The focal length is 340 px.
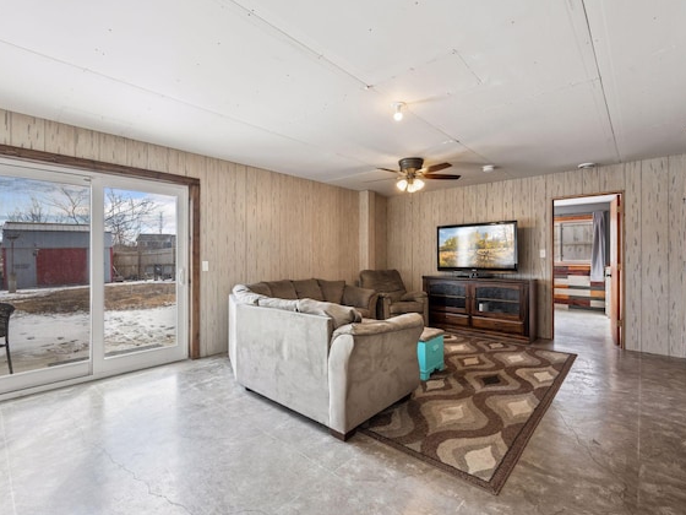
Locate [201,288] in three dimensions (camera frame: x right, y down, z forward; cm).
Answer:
(-179, 39, 422)

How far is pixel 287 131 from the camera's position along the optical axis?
348 cm

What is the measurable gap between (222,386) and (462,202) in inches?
193

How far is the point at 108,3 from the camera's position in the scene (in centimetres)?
168

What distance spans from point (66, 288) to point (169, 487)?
246cm

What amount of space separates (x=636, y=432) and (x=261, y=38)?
12.0 ft

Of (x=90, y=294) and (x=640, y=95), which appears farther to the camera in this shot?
(x=90, y=294)

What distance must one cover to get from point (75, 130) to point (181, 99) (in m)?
1.39

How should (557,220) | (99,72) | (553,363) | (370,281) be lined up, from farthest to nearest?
(557,220), (370,281), (553,363), (99,72)

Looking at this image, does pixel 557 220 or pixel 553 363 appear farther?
pixel 557 220

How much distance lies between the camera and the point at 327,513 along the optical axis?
1.70 meters

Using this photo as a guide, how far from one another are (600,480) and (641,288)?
3.81 meters

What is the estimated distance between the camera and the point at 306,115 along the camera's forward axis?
310cm

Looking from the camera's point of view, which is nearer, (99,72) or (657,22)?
(657,22)

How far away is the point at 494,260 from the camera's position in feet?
18.4

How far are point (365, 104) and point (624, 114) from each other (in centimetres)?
232

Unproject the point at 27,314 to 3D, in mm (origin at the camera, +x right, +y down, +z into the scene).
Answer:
(-2964, 534, 3076)

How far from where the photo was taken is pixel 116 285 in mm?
3602

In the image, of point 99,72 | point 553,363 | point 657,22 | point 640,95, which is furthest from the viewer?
point 553,363

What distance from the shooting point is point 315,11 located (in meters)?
1.78

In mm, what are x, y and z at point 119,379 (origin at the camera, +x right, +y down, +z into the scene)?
(-2315, 1258, 3427)

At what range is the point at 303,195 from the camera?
5.58 meters

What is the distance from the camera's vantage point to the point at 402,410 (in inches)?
112
